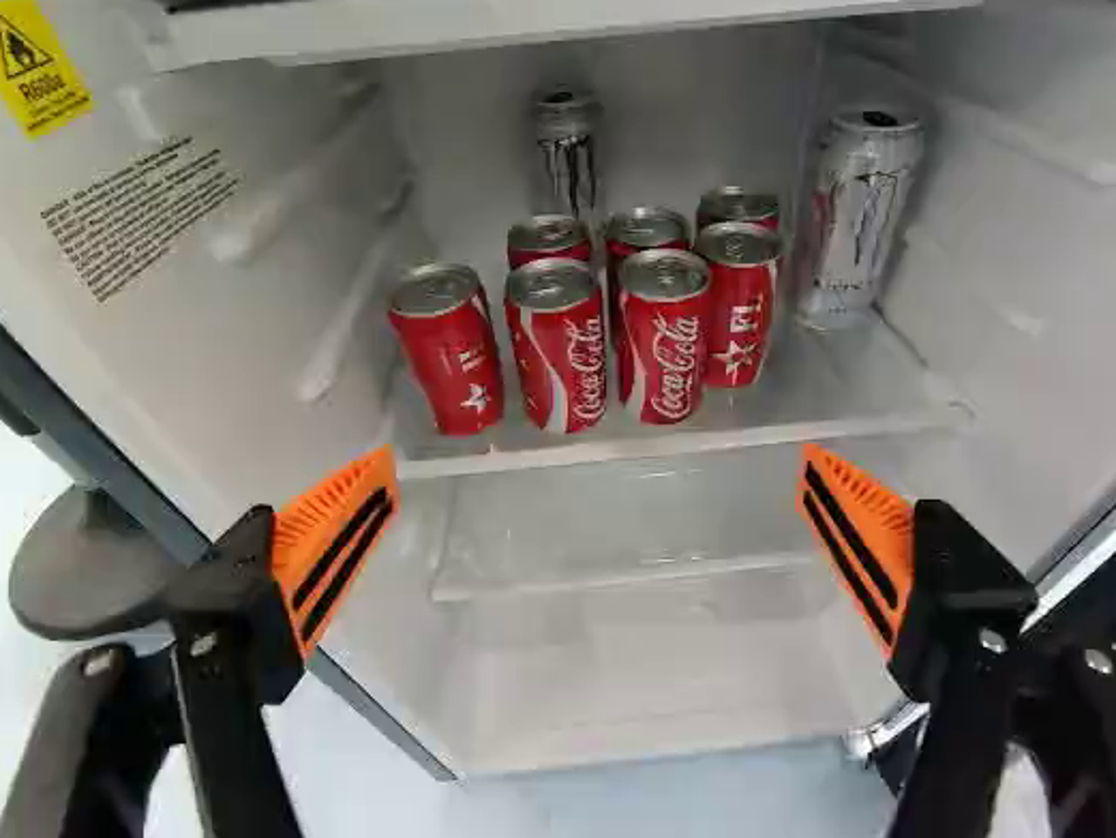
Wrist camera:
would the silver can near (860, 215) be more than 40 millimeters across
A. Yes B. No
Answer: A.
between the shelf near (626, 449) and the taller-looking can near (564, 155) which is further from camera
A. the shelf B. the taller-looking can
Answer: B.
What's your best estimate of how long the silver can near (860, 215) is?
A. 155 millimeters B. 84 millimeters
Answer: A.
